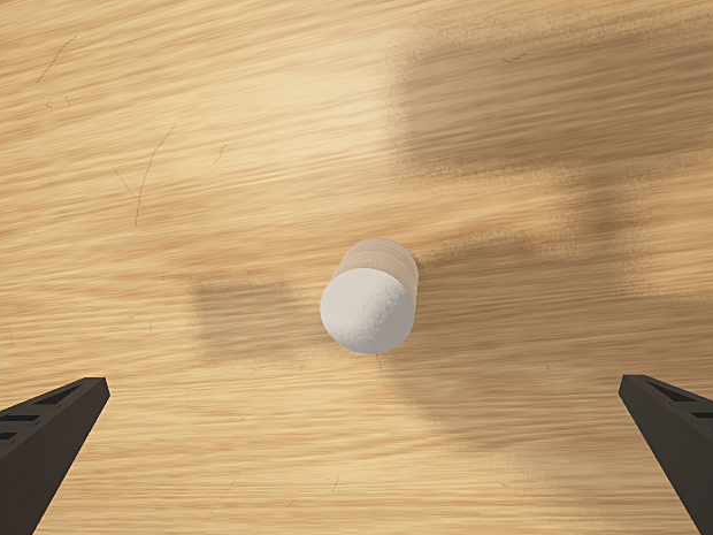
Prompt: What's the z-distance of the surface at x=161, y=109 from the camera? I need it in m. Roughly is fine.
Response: 0.16 m.

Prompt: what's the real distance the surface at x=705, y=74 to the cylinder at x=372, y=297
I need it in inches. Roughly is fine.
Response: 4 in.

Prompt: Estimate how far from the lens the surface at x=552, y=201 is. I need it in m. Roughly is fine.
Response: 0.15 m.

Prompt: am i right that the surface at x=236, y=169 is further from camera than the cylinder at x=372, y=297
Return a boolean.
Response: True

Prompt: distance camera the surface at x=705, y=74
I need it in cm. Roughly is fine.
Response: 13 cm.

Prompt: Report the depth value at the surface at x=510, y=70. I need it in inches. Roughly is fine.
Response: 5 in.

